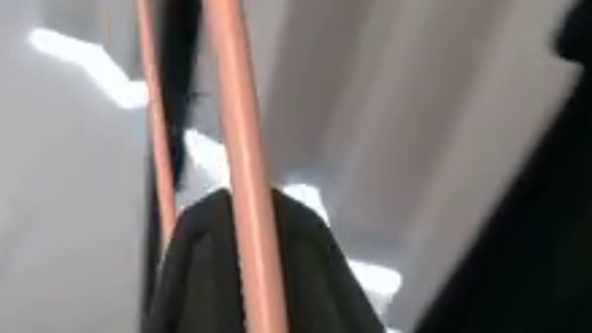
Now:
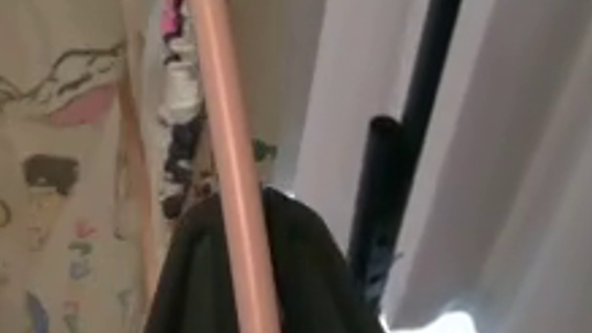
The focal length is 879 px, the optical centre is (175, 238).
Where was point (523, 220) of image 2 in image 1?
[340, 101]
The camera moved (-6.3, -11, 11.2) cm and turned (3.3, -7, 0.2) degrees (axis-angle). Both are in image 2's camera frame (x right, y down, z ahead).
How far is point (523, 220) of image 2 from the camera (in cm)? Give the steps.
Same point in image 1: (340, 101)
Lens distortion: small
With the camera's turn undone = (340, 101) rotated by (-3.3, 7, -0.2) degrees = (452, 148)
Disparity in y = 148 − 220 = -72 px
Pixels from centre = 148 − 238 = -90 px
Depth = (focal length × move down − pixels from centre × move ahead) / disparity = (879 × (-11) − (-90) × 11.2) / (-72) = (-9669 − (-1008)) / (-72) = -8661 / (-72) = 120.3 cm
